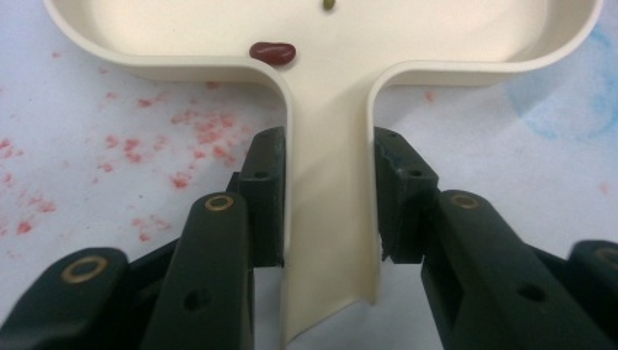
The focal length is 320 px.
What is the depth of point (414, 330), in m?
0.106
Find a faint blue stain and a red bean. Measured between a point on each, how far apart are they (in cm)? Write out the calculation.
Faint blue stain: pixel (563, 96), depth ≈ 11.7 cm
Red bean: pixel (276, 54), depth ≈ 10.2 cm
Offset across the image ≈ 10.6 cm
Depth offset = 11.7 - 10.2 = 1.5 cm
Distance = √(offset across the image² + depth offset²) = √(10.6² + 1.5²) = 10.7 cm
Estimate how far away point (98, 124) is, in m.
0.111
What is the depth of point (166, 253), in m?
0.065
